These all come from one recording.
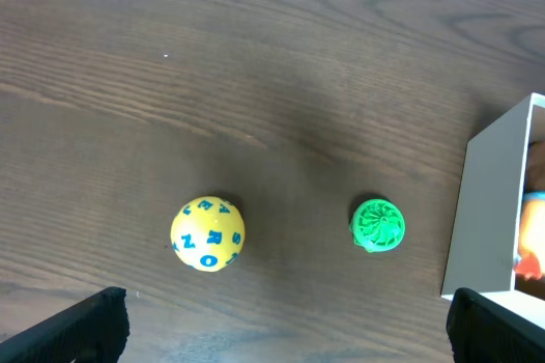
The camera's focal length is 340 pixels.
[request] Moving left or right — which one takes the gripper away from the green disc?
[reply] left
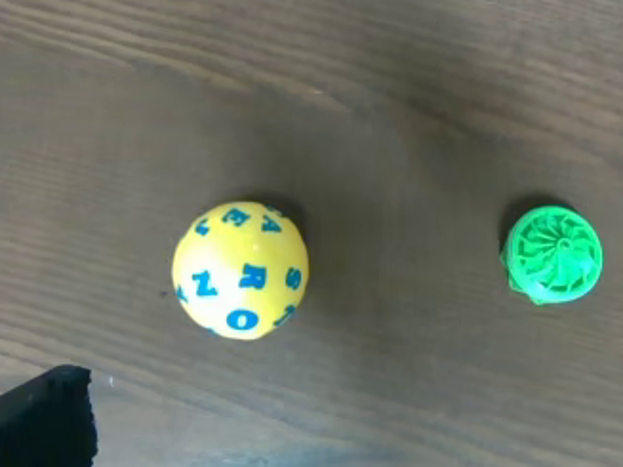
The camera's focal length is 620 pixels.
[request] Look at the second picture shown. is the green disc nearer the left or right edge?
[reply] right
